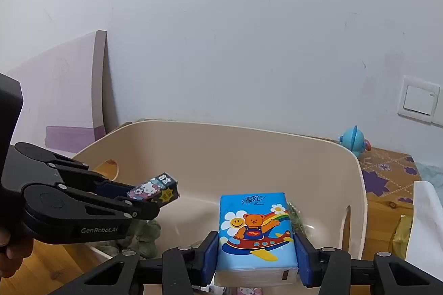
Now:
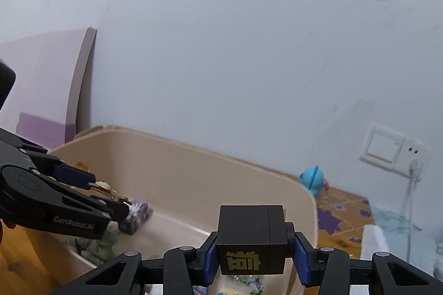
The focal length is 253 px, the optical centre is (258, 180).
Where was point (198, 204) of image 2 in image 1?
[238, 181]
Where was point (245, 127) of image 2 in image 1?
[275, 97]
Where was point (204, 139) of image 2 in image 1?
[237, 116]
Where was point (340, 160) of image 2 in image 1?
[378, 119]
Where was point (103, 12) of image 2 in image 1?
[108, 13]
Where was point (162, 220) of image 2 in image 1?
[200, 203]
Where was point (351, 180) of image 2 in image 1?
[392, 137]
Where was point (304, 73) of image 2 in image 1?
[326, 33]
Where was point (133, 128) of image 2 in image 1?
[163, 118]
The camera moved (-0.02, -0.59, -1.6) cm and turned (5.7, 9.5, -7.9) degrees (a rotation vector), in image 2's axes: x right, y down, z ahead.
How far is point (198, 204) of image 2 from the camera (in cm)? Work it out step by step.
In image 1: (238, 181)
Lens distortion: small
Corrected for the turn = (238, 181) rotated by (-5.7, -9.5, 7.9) degrees = (193, 201)
Parallax in x = 193 - 198 = -5 px, too small to triangulate
Estimated depth ≈ 33.2 cm
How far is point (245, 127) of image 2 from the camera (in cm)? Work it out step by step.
In image 1: (275, 97)
Lens distortion: small
Corrected for the turn = (275, 97) rotated by (-5.7, -9.5, 7.9) degrees = (242, 124)
Parallax in x = 242 - 245 = -3 px, too small to triangulate
Estimated depth ≈ 58.1 cm
